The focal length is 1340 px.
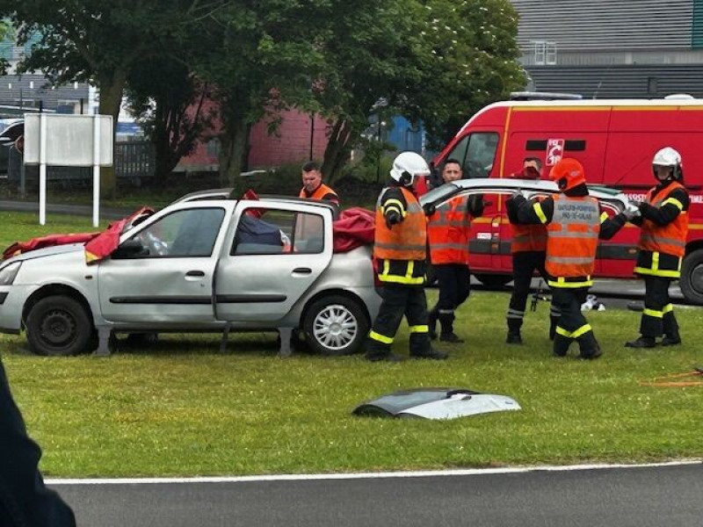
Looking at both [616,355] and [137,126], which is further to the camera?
[137,126]

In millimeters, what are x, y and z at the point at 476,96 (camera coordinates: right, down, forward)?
(3450, -4612, 37000)

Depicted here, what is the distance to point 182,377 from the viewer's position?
37.4 ft

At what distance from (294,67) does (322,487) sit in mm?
26323

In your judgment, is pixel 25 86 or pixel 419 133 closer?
pixel 419 133

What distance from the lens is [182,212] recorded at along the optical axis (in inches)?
492

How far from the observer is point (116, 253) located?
12.3 m

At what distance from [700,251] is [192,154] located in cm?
2694

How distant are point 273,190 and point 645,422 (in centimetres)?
3050

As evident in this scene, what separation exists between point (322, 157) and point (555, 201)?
121 ft

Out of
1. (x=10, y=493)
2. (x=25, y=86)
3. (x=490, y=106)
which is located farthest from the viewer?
(x=25, y=86)

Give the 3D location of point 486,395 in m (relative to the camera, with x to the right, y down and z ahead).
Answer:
(0.99, 0.97, 9.87)

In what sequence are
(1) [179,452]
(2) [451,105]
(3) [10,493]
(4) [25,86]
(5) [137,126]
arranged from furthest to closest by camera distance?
(4) [25,86]
(5) [137,126]
(2) [451,105]
(1) [179,452]
(3) [10,493]

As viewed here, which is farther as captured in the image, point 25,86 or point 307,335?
point 25,86

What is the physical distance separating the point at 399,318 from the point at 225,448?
382 cm

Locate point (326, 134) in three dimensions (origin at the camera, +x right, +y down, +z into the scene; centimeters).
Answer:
(-79, -407, 4250)

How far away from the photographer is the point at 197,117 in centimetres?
4081

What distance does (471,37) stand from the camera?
37250 mm

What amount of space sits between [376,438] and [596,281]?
41.8 ft

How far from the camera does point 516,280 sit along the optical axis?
534 inches

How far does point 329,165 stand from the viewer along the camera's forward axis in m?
39.1

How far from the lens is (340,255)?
12.6m

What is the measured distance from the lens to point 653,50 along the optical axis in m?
39.3
